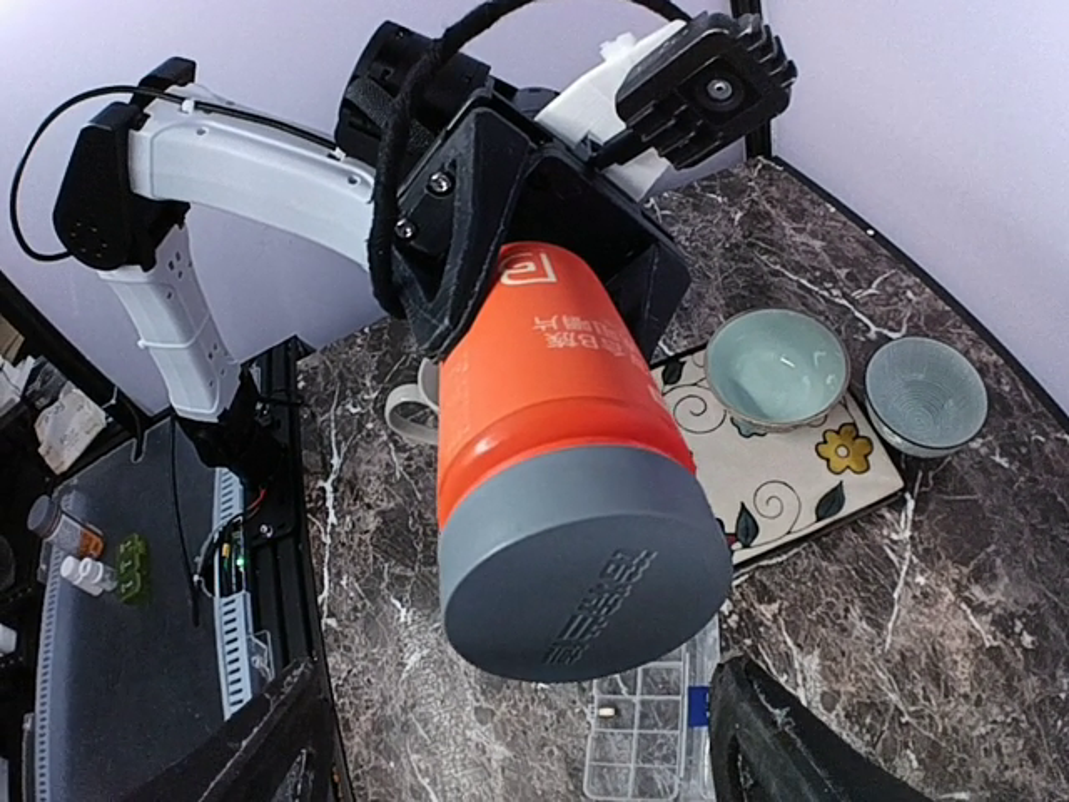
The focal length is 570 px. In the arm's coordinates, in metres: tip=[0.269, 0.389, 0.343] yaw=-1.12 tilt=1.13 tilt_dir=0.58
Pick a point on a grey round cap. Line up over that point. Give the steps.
Grey round cap: at (585, 560)
Where the gripper would land: (645, 758)
Offset right in the image ≈ 0.015 m (measured parallel to the ground, though from here the point appears left of the landing spot)
Offset up in the image ≈ 0.016 m
Image right, in the arm's axes = (cos(yaw), sin(yaw)) = (cos(-1.12), sin(-1.12)) = (0.436, -0.900)
Image up, in the arm's axes = (-sin(yaw), cos(yaw)) = (0.900, 0.436)
Move = offset right × image right + offset up × image up = 0.015 × (0.436, -0.900) + 0.016 × (0.900, 0.436) = (0.021, -0.007) m
Goal = tip + move = (0.269, 0.389) + (0.021, -0.007) = (0.290, 0.382) m
Length of the move = √(0.021² + (-0.007)²) = 0.022 m
Lined up already (within 0.02 m)? 0.022 ≥ 0.02, so no
